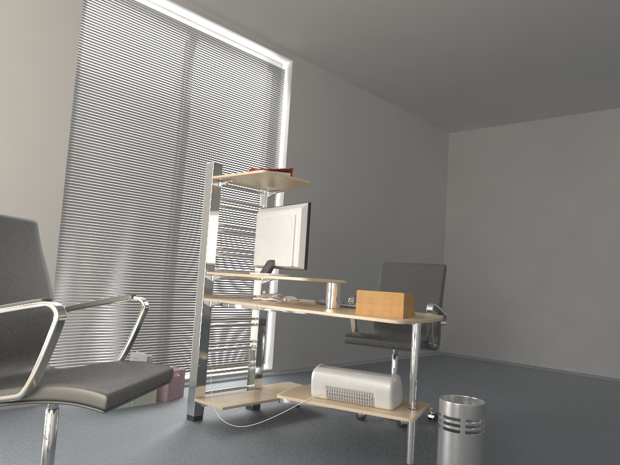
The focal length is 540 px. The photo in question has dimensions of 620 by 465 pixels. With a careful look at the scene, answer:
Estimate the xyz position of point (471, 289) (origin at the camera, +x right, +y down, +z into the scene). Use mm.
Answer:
(2088, 730, 6921)

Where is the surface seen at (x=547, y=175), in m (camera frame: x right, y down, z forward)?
(2.85, -0.69, 6.43)

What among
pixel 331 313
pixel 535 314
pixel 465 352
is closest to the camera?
pixel 331 313

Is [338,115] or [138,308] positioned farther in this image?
[338,115]

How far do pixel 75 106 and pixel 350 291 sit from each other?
3258 mm

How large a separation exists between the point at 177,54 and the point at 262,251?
1.95m

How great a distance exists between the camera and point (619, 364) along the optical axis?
5725 millimetres

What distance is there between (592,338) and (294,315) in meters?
3.40

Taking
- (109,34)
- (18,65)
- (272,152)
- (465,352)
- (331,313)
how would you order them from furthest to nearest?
(465,352), (272,152), (109,34), (18,65), (331,313)

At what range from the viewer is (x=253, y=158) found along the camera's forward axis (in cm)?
479

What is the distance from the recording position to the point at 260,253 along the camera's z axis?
326 centimetres

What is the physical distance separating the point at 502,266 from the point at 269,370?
3.42 meters

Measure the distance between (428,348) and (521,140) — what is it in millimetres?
4162

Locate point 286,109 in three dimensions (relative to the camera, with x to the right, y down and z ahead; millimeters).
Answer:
(-226, -1160, 5079)

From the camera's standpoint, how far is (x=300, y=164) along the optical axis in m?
5.15

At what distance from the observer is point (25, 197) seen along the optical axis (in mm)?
3307

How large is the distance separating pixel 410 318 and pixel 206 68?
290 cm

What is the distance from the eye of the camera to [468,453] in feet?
7.84

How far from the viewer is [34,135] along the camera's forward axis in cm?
335

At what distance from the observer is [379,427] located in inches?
130

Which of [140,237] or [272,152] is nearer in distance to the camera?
[140,237]

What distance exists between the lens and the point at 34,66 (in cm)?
335

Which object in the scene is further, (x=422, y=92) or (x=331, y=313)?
(x=422, y=92)
